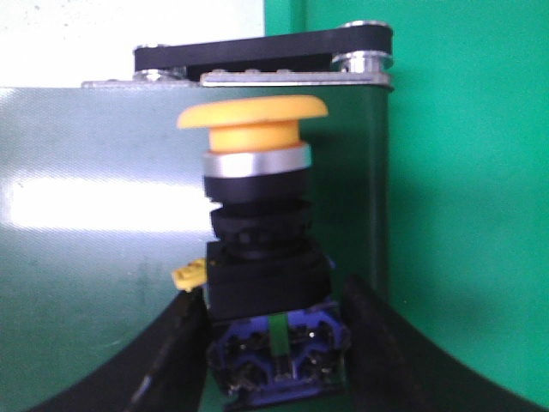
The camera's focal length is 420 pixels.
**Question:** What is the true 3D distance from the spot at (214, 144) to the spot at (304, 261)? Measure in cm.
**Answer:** The actual distance between the spot at (214, 144) and the spot at (304, 261) is close to 3.5 cm.

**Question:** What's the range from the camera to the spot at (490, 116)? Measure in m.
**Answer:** The distance from the camera to the spot at (490, 116) is 0.246 m.

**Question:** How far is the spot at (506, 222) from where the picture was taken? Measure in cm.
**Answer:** From the viewpoint of this photo, the spot at (506, 222) is 24.4 cm away.

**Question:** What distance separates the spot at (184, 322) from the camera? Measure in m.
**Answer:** The spot at (184, 322) sits 0.089 m from the camera.

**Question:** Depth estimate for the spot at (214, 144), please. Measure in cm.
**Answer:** In this image, the depth of the spot at (214, 144) is roughly 9.9 cm.

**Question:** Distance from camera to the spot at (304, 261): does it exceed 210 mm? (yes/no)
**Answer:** no

